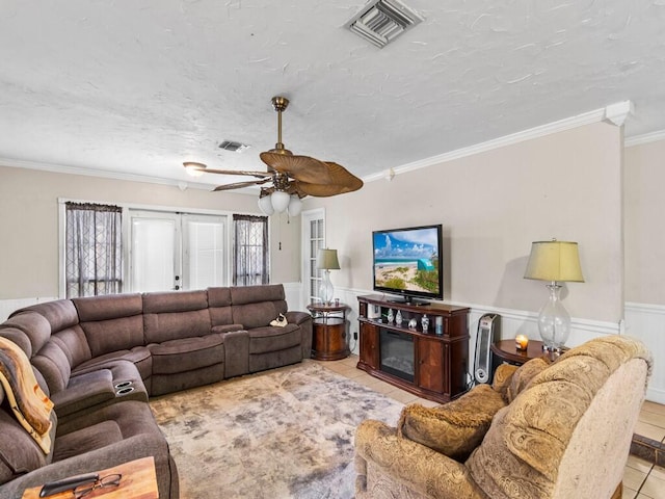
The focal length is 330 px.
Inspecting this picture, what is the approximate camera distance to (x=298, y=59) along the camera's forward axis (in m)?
1.90

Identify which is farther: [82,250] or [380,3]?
[82,250]

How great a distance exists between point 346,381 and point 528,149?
3045mm

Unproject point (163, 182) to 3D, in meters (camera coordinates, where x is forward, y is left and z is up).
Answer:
(4.90, 2.54, 1.01)

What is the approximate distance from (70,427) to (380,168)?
12.9ft

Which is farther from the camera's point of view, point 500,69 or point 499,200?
point 499,200

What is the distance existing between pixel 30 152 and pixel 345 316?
14.0 ft

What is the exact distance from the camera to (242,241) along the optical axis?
221 inches

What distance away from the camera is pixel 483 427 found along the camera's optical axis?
131cm

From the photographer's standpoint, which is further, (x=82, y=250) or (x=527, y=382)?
(x=82, y=250)

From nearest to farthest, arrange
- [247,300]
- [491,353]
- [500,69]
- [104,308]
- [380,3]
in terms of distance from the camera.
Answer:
1. [380,3]
2. [500,69]
3. [491,353]
4. [104,308]
5. [247,300]

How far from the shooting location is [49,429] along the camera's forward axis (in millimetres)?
1643

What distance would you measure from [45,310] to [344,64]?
3.15 metres

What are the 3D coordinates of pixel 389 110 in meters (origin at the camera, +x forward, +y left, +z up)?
(2.59, -0.45, 1.10)

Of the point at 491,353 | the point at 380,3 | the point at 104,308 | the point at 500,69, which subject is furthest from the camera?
the point at 104,308

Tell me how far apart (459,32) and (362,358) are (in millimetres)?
3584

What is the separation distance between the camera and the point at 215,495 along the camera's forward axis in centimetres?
197

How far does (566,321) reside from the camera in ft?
8.15

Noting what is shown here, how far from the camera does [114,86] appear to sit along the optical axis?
221cm

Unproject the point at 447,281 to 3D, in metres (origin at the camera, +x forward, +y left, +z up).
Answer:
(3.70, -1.30, -0.36)

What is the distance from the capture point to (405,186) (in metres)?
4.20

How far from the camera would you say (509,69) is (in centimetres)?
199

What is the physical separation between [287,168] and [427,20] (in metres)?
1.06
